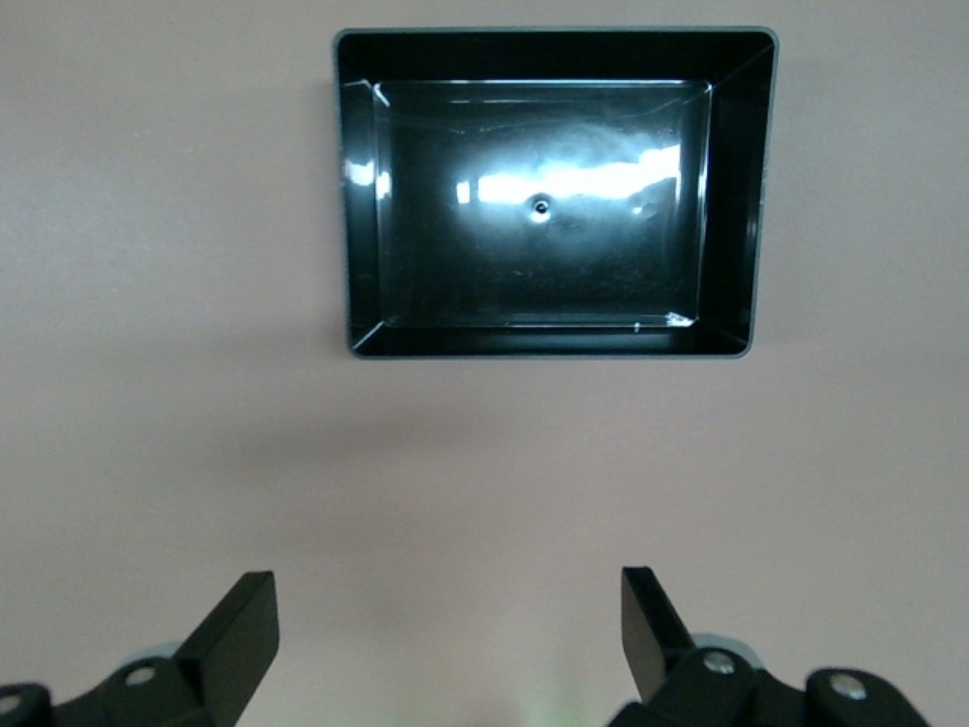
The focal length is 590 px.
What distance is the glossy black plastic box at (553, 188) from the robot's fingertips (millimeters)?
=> 430 millimeters
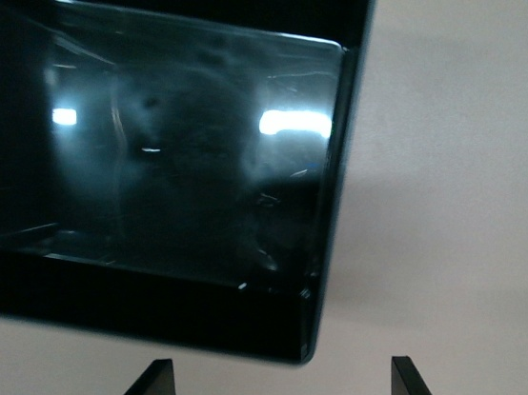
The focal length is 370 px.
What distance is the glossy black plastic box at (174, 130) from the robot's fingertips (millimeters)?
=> 238 millimeters
